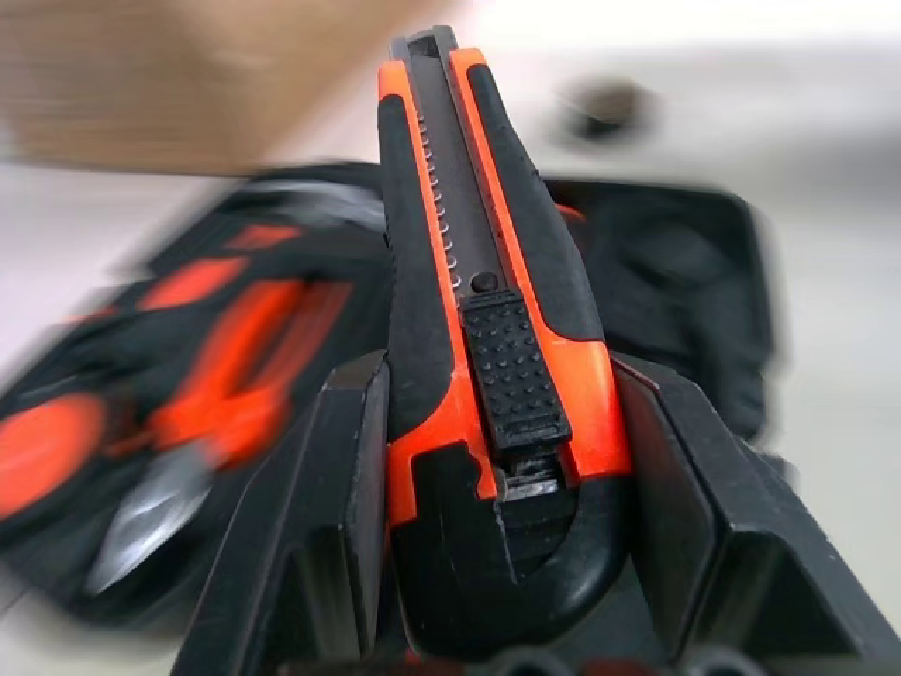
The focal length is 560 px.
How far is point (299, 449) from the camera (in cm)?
7.1
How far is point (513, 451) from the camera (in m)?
0.08
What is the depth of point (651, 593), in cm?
7.3
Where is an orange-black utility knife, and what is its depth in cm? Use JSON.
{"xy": [508, 454], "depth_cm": 8.0}
